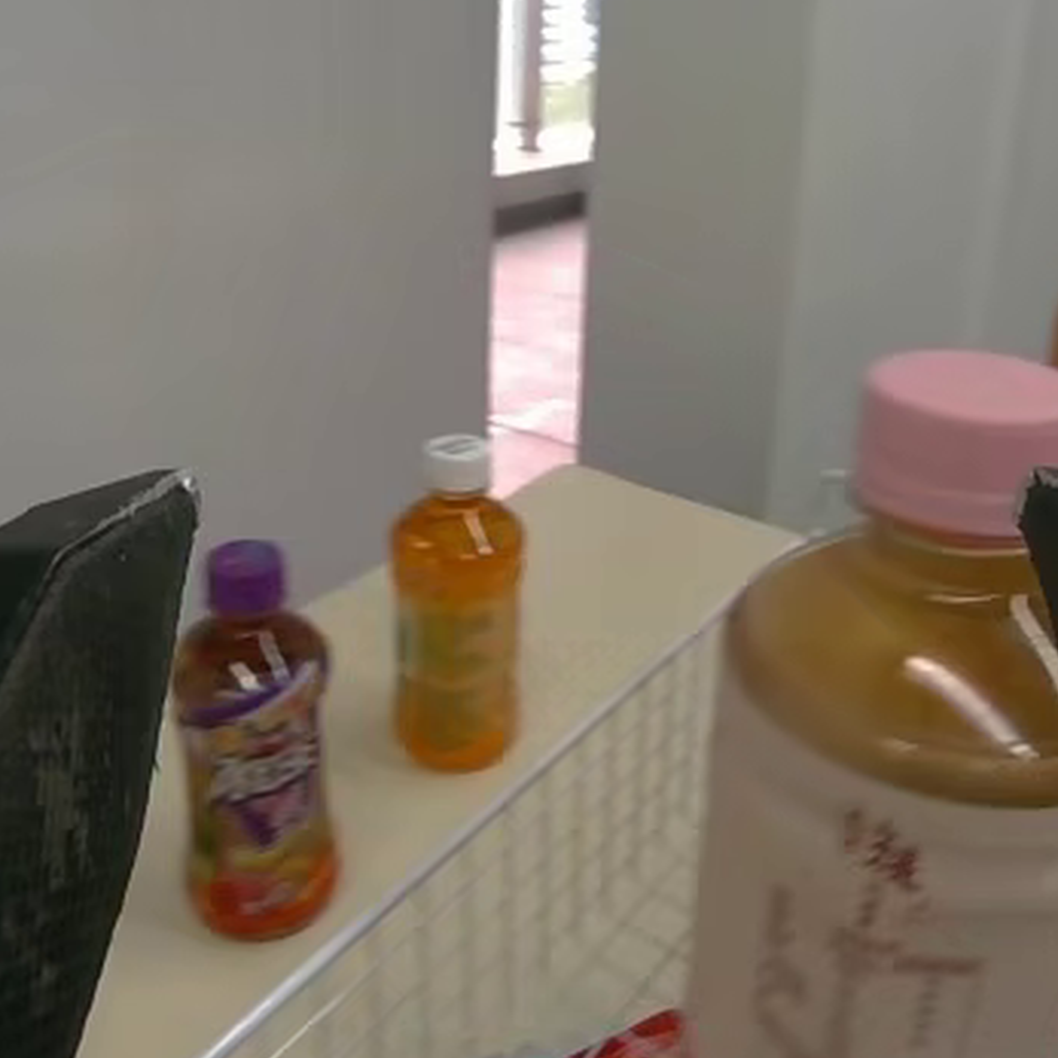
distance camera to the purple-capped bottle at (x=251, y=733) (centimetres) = 43.2
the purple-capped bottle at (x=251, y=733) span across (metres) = 0.052
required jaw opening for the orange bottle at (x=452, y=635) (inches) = 2.3
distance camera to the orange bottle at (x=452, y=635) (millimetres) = 533
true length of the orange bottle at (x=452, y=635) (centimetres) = 15.9
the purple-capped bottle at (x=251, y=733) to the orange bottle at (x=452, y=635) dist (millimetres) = 122
